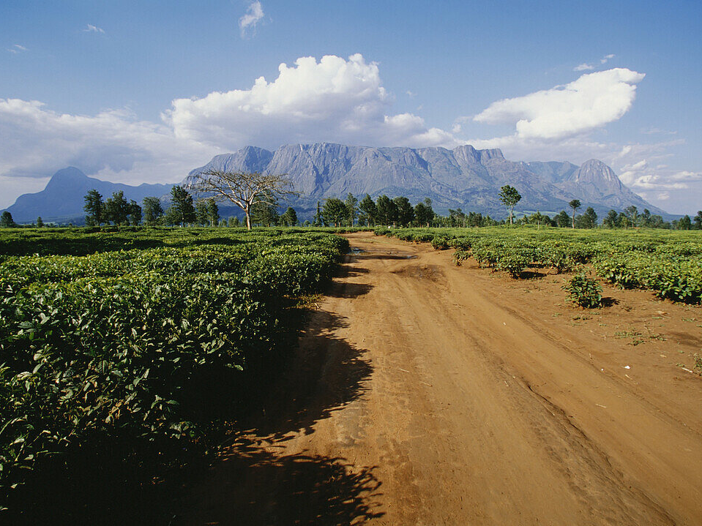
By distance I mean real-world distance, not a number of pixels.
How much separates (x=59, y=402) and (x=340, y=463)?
309 cm

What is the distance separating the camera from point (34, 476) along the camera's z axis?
212 cm

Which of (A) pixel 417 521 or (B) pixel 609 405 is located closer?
(A) pixel 417 521

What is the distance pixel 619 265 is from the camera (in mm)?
10851

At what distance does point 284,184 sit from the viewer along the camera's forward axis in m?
46.0

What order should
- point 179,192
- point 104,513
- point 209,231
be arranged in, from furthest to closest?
1. point 179,192
2. point 209,231
3. point 104,513

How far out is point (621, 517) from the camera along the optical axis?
3376 millimetres

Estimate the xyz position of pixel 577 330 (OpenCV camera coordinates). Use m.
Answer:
(5.80, 1.74, 8.07)

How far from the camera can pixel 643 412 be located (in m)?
4.94

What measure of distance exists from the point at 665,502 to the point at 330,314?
7.55 meters

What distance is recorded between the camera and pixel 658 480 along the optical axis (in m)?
3.77

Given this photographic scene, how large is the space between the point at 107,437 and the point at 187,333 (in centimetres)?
139

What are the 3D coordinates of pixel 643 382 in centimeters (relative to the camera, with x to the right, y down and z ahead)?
(523, 215, 569)

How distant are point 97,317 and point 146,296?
86cm

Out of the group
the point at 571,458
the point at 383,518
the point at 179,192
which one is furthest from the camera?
the point at 179,192

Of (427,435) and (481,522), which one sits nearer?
(481,522)

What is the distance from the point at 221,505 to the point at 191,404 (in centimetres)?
143

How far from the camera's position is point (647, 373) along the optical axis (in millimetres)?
5942

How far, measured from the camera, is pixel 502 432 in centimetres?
457

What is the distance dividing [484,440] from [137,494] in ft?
14.1

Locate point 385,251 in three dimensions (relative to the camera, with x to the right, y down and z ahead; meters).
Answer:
(3.16, -1.08, 28.93)

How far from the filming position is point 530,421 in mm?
4824
